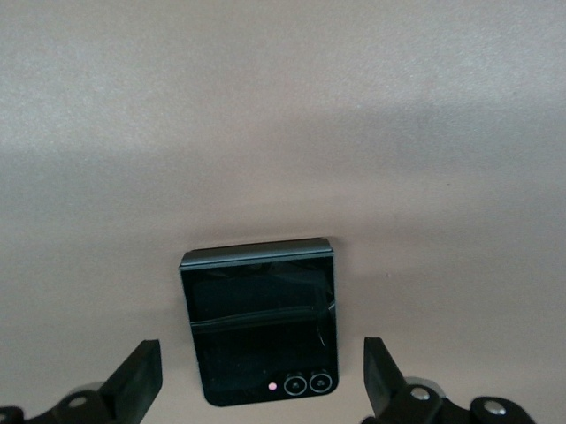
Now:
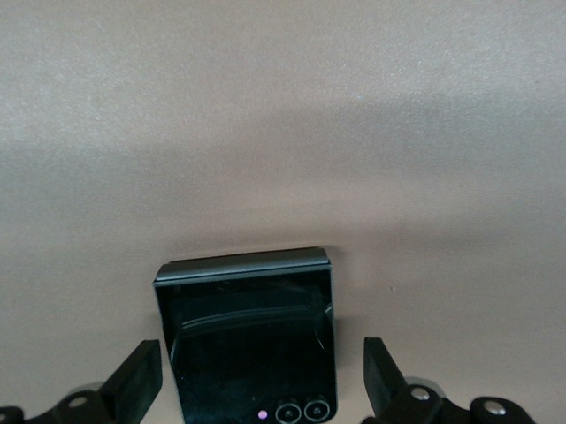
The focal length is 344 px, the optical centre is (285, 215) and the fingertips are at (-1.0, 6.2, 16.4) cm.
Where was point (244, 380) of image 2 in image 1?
[257, 355]
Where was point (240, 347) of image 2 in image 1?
[254, 325]
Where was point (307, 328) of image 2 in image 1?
[312, 309]
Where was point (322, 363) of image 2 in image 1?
[325, 340]
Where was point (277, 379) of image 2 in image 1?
[285, 354]
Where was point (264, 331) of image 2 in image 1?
[274, 311]
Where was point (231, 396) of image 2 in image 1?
[245, 369]
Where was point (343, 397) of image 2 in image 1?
[344, 374]
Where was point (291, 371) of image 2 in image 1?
[298, 347]
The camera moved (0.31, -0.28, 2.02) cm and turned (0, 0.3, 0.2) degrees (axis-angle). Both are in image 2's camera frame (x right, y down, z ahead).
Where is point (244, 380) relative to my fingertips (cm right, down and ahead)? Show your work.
Same point in image 1: (257, 355)
Lens distortion: small
Without the rotation = (257, 355) rotated by (0, -0.3, -0.2) degrees = (256, 355)
Shift in y = 355 - 380 = -25 px
Pixels from centre = 355 - 215 = 140 px
Depth = (focal length * move down - pixels from centre * move ahead) / shift = (344 * (-0.28) - 140 * 2.02) / (-25) = (-96.32 - 282.8) / (-25) = -379.12 / (-25) = 15.2 cm
Right of the camera = (x - centre x) * depth / focal length = (244 - 285) * 15.2 / 344 = -1.8 cm
Down from the camera = (y - centre y) * depth / focal length = (380 - 215) * 15.2 / 344 = 7.3 cm
Offset = (right, down, depth) - fingertips = (-1.8, 7.3, 15.2) - (-1.0, 6.2, 16.4) = (-0.8, 1.1, -1.2) cm
If I closed now, would that point be between the fingertips? yes
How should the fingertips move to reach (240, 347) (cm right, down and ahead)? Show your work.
Same point in image 1: (254, 325)
Lens distortion: small
Without the rotation = (254, 325) rotated by (0, -0.3, -0.2) degrees = (253, 325)
Shift in y = 325 - 347 = -22 px
Pixels from centre = 325 - 215 = 110 px
Depth = (focal length * move down - pixels from centre * move ahead) / shift = (344 * (-0.28) - 110 * 2.02) / (-22) = (-96.32 - 222.2) / (-22) = -318.52 / (-22) = 14.5 cm
Right of the camera = (x - centre x) * depth / focal length = (240 - 285) * 14.5 / 344 = -1.9 cm
Down from the camera = (y - centre y) * depth / focal length = (347 - 215) * 14.5 / 344 = 5.6 cm
Offset = (right, down, depth) - fingertips = (-1.9, 5.6, 14.5) - (-1.0, 6.2, 16.4) = (-0.9, -0.6, -1.9) cm
If I closed now, would that point be between the fingertips? yes
